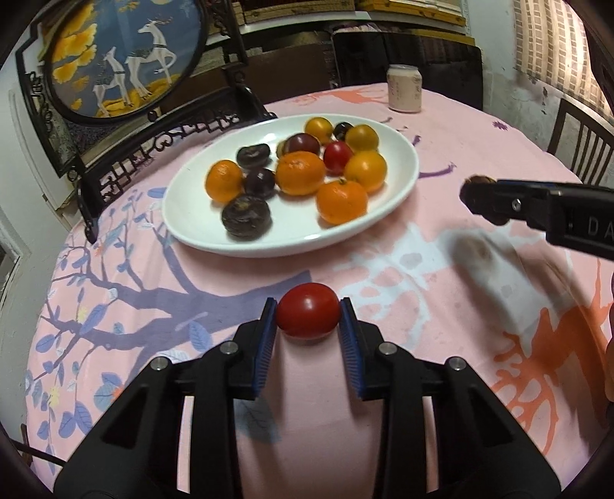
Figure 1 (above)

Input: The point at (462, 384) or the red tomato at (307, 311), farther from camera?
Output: the red tomato at (307, 311)
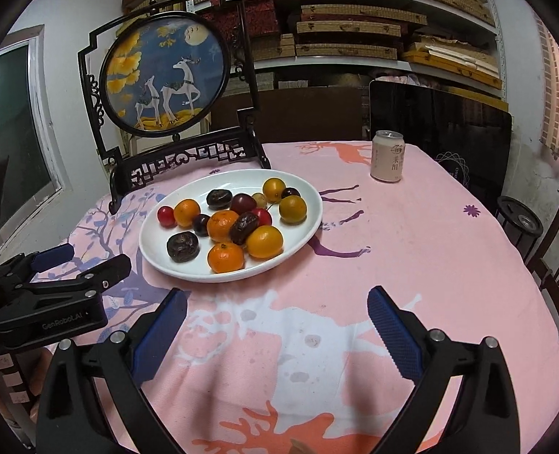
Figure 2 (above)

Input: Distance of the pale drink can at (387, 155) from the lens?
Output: approx. 35.5 centimetres
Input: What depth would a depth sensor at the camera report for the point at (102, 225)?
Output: approx. 37.5 centimetres
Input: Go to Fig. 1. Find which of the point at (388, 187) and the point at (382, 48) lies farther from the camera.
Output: the point at (382, 48)
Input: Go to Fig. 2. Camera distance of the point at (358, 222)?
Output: approx. 29.4 centimetres
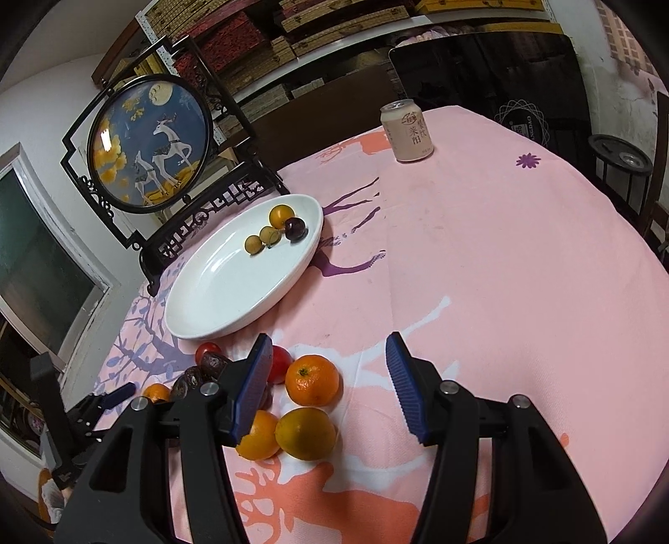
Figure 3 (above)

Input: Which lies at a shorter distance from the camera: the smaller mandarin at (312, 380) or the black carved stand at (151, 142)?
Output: the smaller mandarin
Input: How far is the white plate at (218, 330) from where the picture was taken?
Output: approx. 21.8 centimetres
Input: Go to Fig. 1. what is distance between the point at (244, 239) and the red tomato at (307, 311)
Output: approx. 9.7 centimetres
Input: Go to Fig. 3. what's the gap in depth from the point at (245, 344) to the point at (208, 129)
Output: approx. 18.0 centimetres
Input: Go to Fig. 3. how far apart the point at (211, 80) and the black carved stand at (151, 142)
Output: approx. 17.6 centimetres
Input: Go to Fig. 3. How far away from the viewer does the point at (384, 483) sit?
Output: approx. 11.0 centimetres
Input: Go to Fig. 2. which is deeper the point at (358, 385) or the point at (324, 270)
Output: the point at (324, 270)
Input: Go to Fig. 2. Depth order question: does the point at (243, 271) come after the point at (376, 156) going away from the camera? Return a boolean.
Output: false
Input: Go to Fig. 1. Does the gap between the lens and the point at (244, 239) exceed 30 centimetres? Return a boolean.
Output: false
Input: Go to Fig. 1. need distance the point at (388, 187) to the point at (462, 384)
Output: approx. 17.1 centimetres
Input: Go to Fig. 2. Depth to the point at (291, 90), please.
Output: approx. 99.7 centimetres
